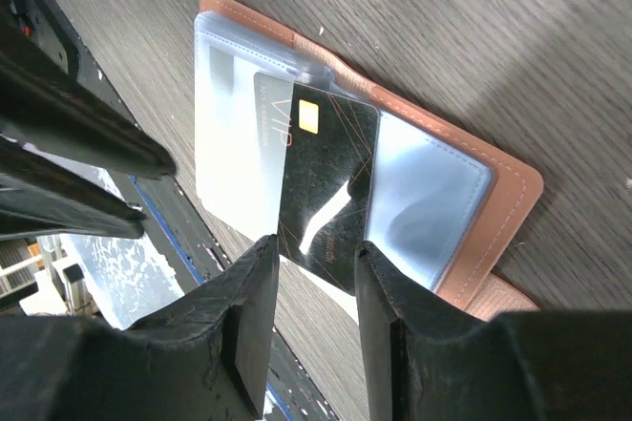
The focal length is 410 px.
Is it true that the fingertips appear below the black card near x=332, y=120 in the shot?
Yes.
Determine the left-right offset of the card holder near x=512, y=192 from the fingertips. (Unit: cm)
Probably 5.5 centimeters to the right.
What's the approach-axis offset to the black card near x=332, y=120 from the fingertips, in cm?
Something like 2.6 centimeters.
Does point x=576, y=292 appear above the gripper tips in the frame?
No.
